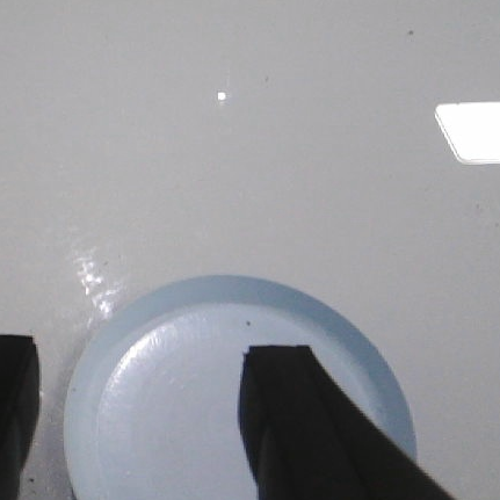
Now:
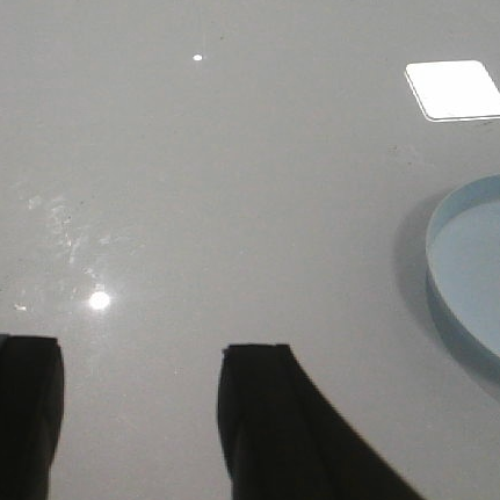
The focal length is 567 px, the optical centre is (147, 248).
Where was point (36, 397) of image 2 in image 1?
on the gripper
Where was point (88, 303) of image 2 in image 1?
[111, 391]
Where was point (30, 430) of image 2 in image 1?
on the gripper
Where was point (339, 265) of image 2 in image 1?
[419, 351]
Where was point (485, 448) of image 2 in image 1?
out of view
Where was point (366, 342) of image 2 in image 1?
[460, 457]
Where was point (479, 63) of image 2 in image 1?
out of view
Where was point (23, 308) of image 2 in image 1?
hidden
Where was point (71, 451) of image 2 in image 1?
out of view
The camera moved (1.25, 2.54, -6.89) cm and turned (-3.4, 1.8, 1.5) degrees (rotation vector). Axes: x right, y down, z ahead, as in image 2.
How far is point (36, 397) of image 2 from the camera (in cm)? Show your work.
In image 1: it moves with the camera, so can't triangulate
Depth by eye ≈ 9.7 cm
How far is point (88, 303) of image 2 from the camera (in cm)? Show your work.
In image 1: (111, 391)
Lens distortion: small
With the camera's turn undone = (111, 391) rotated by (3.4, -1.8, -1.5) degrees = (97, 357)
Parallax in y = 357 - 303 = 54 px
Pixels from centre = 357 - 248 = 109 px
Depth = (focal length · move down - pixels from centre · move ahead) / parallax = (567 · 2.54 - 109 · (-6.89)) / 54 = (1440.18 - (-751.01)) / 54 = 2191.19 / 54 = 40.6 cm
